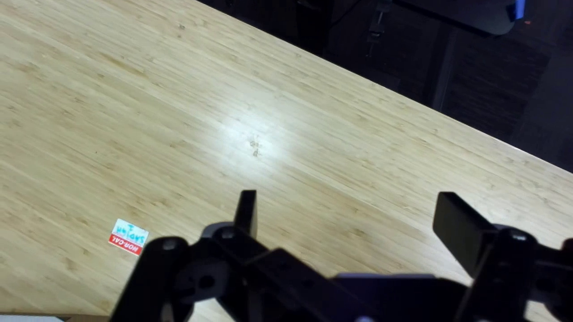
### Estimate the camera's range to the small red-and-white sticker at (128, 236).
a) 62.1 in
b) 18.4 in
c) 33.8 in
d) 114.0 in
b) 18.4 in

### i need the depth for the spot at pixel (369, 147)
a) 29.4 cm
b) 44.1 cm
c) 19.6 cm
b) 44.1 cm

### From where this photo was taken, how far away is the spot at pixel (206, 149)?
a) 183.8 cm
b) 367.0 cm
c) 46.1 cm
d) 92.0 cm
c) 46.1 cm

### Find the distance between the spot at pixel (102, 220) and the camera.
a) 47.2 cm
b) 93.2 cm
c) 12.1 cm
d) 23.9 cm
a) 47.2 cm

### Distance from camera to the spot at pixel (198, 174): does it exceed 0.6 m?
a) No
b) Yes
a) No

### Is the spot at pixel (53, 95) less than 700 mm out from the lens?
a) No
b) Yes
b) Yes

